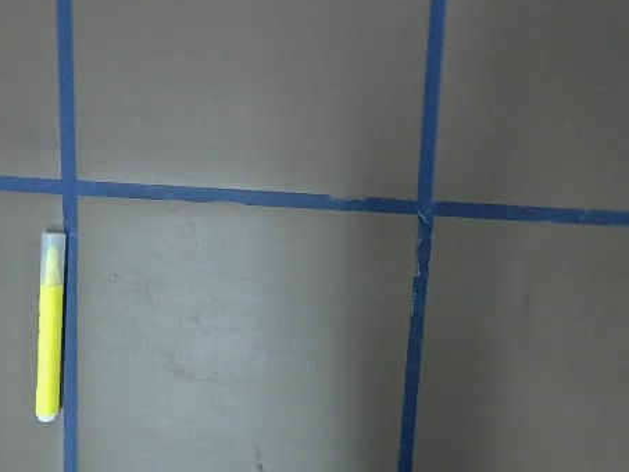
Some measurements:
For this image, is the spot at (200, 65) less than 300 mm away from the camera?
A: No
B: Yes
=> A
From where this photo was taken, how far away is the spot at (358, 242)?
A: 101 mm
B: 49 mm
C: 438 mm
D: 210 mm
=> C
how about the spot at (252, 436), is it farther than 1100 mm from the camera
A: Yes
B: No
=> B
How far from the spot at (200, 65) is the spot at (358, 242)?
A: 156 mm
B: 89 mm
=> A
how far is the spot at (252, 436) from the spot at (376, 468) in real life
A: 93 mm
B: 62 mm
C: 138 mm
=> A
